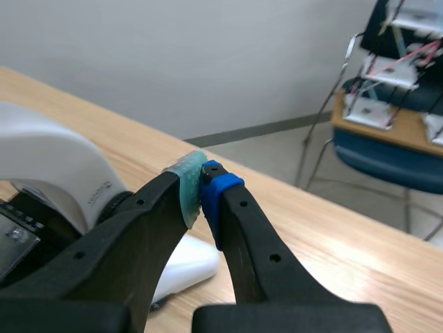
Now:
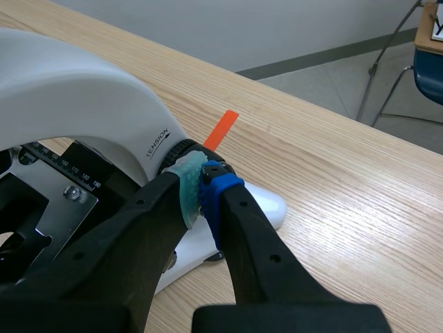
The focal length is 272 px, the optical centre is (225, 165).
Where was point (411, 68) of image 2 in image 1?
[332, 140]
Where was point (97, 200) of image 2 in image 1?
[38, 239]
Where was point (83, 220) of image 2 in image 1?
[21, 259]
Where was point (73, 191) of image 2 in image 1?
[16, 231]
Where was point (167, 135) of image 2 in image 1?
[108, 186]
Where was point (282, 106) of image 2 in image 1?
hidden
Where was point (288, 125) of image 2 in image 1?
hidden
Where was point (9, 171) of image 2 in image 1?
out of view
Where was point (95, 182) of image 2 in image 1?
[37, 223]
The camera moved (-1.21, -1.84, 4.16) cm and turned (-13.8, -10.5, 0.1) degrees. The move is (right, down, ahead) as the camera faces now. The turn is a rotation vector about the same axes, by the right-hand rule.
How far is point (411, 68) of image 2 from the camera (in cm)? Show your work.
Same point in image 1: (332, 140)
Lens distortion: small
Without the rotation = (332, 140) rotated by (13.8, 10.5, -0.1) degrees = (403, 64)
Shift in x = 403 - 411 = -8 px, too small to triangulate
Depth ≈ 88.4 cm
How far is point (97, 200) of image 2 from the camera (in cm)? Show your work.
Same point in image 1: (38, 239)
Lens distortion: too large to triangulate
Depth ≈ 16.8 cm
